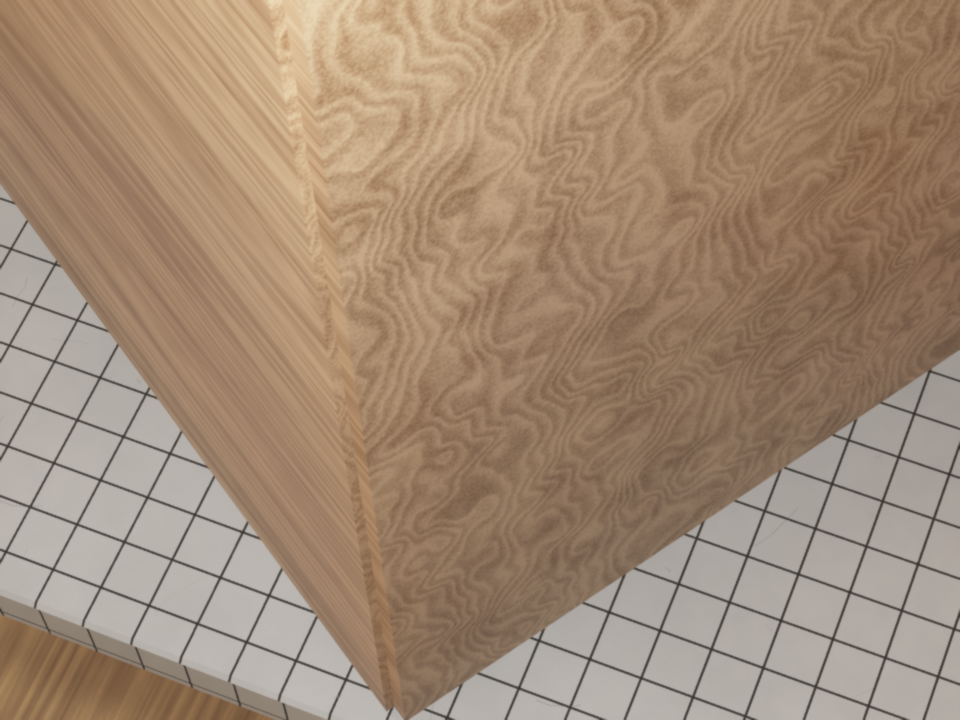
### Find the depth of the spot at <90, 254>. Give it in mm. No need to be exact. Use a full sentence.
Seen from the camera, the spot at <90, 254> lies at a depth of 932 mm.

### Depth comparison between the spot at <587, 253> and the spot at <17, 574>: which is farther? Use a full sentence.
Given the spot at <587, 253> and the spot at <17, 574>, the farther one from the lens is the spot at <17, 574>.

### Is the spot at <465, 344> nearer the camera than the spot at <69, 292>, or is it the reverse? Use a full sentence.
Between the spot at <465, 344> and the spot at <69, 292>, the one that comes first in depth is the spot at <465, 344>.

